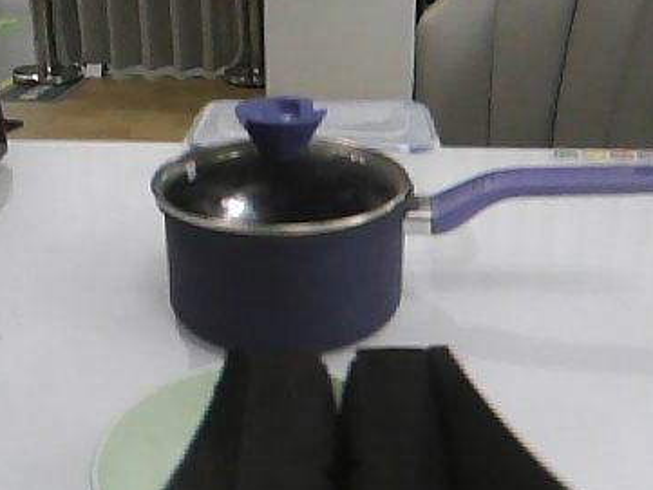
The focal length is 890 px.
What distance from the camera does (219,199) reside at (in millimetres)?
562

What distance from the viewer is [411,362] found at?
0.112 meters

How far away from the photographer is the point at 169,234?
1.858 ft

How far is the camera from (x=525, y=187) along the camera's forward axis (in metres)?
0.576

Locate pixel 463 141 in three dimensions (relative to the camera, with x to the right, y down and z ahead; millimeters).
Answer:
(255, -191, 1641)

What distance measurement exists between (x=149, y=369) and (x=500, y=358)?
0.712ft

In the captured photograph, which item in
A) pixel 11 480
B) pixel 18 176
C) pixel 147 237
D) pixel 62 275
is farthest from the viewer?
pixel 18 176

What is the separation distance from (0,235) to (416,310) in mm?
349

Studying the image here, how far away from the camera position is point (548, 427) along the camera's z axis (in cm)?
50.2

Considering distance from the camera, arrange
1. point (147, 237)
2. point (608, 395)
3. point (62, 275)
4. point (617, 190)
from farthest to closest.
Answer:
1. point (147, 237)
2. point (62, 275)
3. point (617, 190)
4. point (608, 395)

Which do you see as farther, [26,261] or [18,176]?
[18,176]

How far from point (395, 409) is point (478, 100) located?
1569mm

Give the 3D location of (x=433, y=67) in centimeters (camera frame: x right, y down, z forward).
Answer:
(19.2, -31.9, 158.4)

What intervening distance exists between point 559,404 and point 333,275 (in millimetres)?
150

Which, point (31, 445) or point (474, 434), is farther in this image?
point (31, 445)

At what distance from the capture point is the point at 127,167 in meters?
0.874

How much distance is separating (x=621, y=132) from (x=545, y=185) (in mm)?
986

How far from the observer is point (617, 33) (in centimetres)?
149.6

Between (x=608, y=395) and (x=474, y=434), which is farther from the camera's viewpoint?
(x=608, y=395)

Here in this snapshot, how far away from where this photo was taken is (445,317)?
61.2 centimetres

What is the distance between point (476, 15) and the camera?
62.47 inches

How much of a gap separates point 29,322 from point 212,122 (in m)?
0.237

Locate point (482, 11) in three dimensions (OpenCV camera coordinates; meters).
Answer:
(0.282, -0.422, 1.589)
